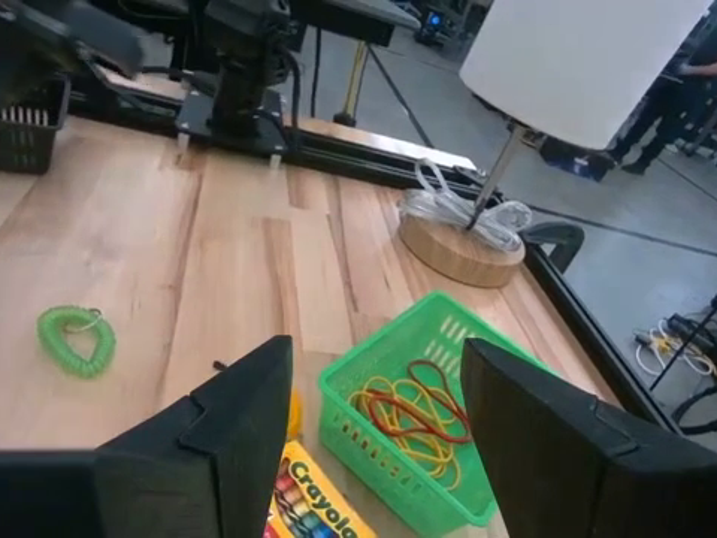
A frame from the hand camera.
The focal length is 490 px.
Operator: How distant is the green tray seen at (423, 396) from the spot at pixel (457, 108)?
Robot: That's roughly 441 cm.
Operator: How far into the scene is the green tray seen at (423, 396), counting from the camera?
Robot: Its depth is about 36 cm.
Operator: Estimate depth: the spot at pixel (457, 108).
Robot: Close to 441 cm.
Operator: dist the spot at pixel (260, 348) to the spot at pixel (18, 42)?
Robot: Approximately 26 cm.
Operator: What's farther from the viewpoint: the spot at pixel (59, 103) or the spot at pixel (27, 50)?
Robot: The more distant is the spot at pixel (59, 103).
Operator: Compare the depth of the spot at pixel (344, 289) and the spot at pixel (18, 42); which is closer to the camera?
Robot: Pretty sure it's the spot at pixel (18, 42).
